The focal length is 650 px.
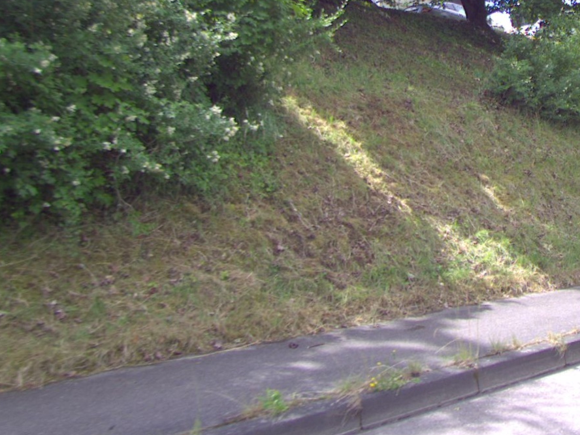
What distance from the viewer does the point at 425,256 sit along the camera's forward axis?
6.92m

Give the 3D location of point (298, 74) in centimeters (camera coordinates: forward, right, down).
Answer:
(972, 15, -205)

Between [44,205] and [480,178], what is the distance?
5.85 meters

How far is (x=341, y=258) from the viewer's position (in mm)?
6747

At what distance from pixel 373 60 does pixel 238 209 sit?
725 centimetres

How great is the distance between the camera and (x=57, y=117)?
5081 millimetres

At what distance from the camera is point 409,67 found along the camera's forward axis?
43.6 feet

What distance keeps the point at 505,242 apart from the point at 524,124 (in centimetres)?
438

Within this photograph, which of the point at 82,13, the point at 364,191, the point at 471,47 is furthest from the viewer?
the point at 471,47

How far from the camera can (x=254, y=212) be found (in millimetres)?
6736

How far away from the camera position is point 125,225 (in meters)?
6.08

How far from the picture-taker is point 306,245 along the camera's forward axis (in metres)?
6.69

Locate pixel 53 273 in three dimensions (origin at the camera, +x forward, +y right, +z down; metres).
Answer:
(5.38, -1.76, 0.40)

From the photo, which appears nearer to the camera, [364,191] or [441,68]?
[364,191]

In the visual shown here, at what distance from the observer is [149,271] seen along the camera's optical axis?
5.72 meters

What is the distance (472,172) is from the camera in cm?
919

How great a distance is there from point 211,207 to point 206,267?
0.88m

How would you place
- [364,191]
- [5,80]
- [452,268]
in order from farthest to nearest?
[364,191]
[452,268]
[5,80]

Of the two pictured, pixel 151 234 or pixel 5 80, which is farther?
pixel 151 234

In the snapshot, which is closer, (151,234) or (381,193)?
(151,234)

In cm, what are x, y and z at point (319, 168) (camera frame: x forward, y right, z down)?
(790, 37, -56)

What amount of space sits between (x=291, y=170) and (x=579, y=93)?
7565 mm

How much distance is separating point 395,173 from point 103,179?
3879mm
